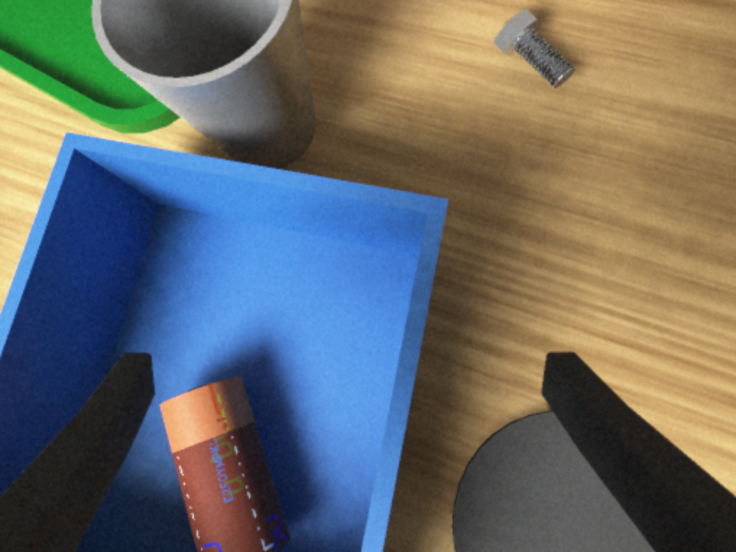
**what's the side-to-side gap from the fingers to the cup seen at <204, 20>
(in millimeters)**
left: 53 millimeters

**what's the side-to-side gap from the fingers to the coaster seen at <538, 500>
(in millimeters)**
right: 74 millimeters

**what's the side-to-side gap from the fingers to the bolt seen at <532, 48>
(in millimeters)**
right: 86 millimeters

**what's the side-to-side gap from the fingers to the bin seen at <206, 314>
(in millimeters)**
left: 57 millimeters

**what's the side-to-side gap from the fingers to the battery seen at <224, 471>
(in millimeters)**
left: 41 millimeters

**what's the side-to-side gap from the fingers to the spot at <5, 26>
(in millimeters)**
left: 181 millimeters

